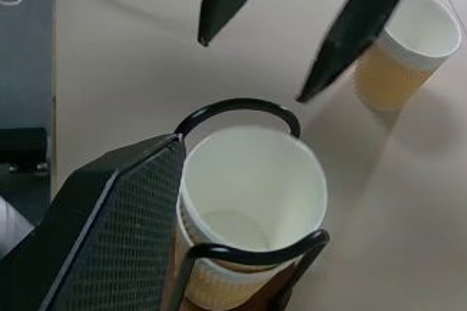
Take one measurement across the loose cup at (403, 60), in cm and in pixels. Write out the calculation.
Real size ~ 10.4 cm
Endpoints: (371, 108), (442, 4)
Apparent size = sqrt((442 - 371)**2 + (108 - 4)**2) = 126 px
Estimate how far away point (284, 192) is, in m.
0.306
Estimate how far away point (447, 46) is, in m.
0.449
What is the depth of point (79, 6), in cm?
45.2
